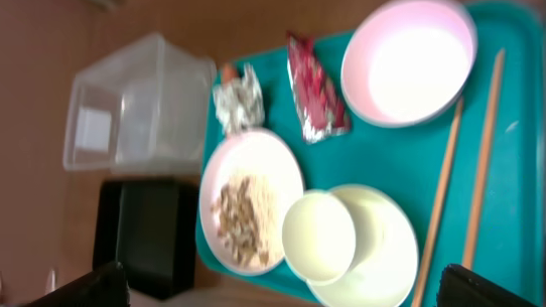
How far apart are pixel (x=528, y=115) and pixel (x=122, y=216) in real space, point to point? In cm, please. Tell me briefly. The distance separating pixel (x=528, y=115) and pixel (x=122, y=216) is roughly 67.1 cm.
How far apart are pixel (x=127, y=118) and pixel (x=402, y=286) in real space, point to point? In cm, please. Tell me briefly. The distance separating pixel (x=127, y=118) and pixel (x=402, y=286) is roughly 63.6 cm.
How far apart are pixel (x=347, y=243) and pixel (x=184, y=36) in real space, point to point? In cm, please. Tell me briefly. The distance separating pixel (x=347, y=243) and pixel (x=184, y=36) is roughly 50.4 cm.
Of the two, pixel (x=122, y=216) and pixel (x=347, y=243), which is closest to the camera? Tell me briefly. Between pixel (x=122, y=216) and pixel (x=347, y=243), the one more in the foreground is pixel (x=347, y=243).
Does pixel (x=184, y=36) lie farther from the camera than pixel (x=402, y=286)? Yes.
Let me know the depth of pixel (x=127, y=118). In cm, please. Tell me briefly. Pixel (x=127, y=118) sits 70.9 cm from the camera.
What's the camera's distance to pixel (x=164, y=96)? In cm, please. Tell me briefly. The z-distance from the camera to pixel (x=164, y=96) is 45.9 cm.
How much distance separates the camera from pixel (x=528, y=115)? In cm, please. Tell me briefly. In this image, the depth of pixel (x=528, y=115) is roughly 26.3 cm.
